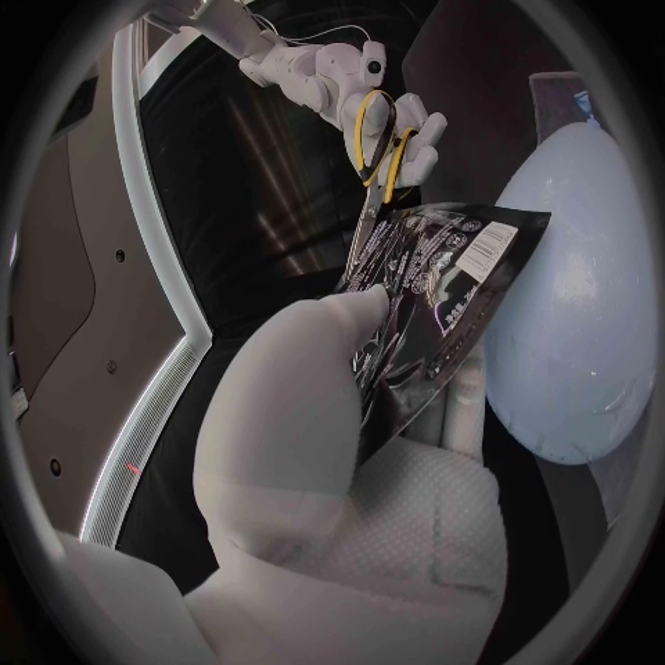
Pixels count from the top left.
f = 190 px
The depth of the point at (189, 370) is 118.9cm.
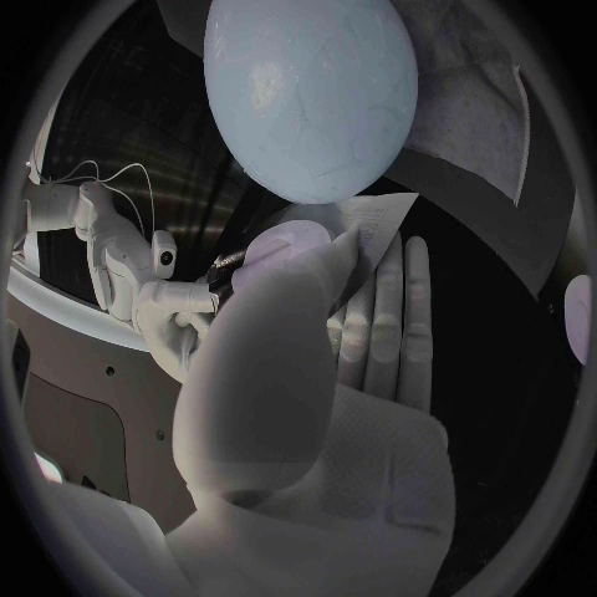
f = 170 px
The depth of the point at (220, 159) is 91.6cm.
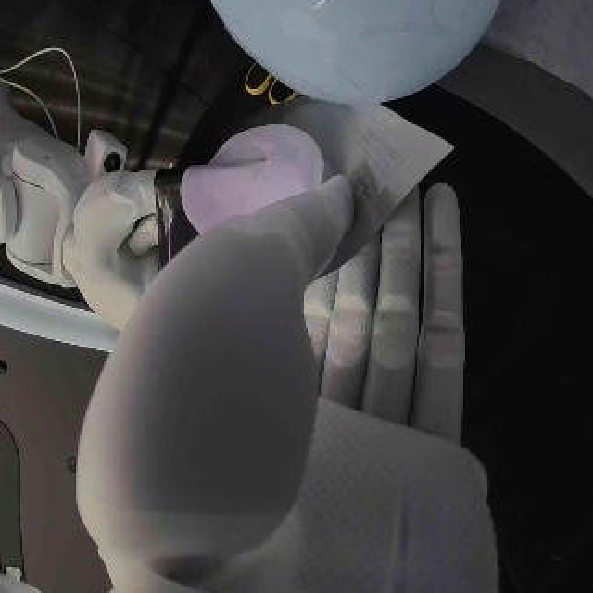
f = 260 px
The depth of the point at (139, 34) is 68.1cm.
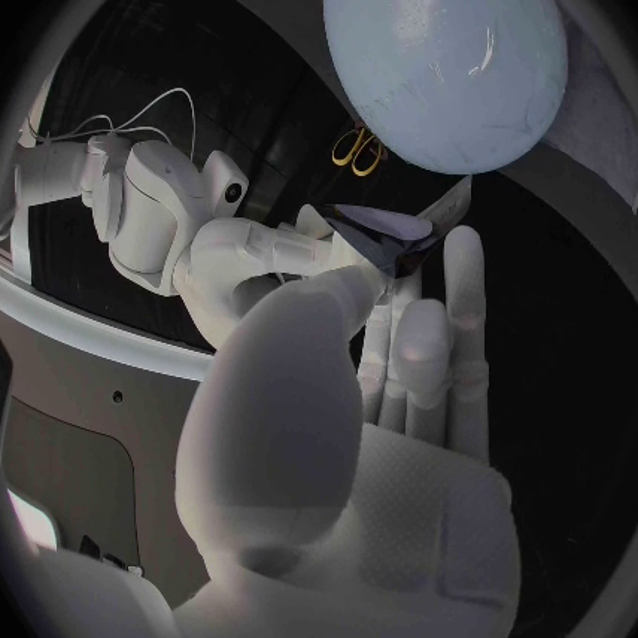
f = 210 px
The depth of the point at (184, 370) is 134.5cm.
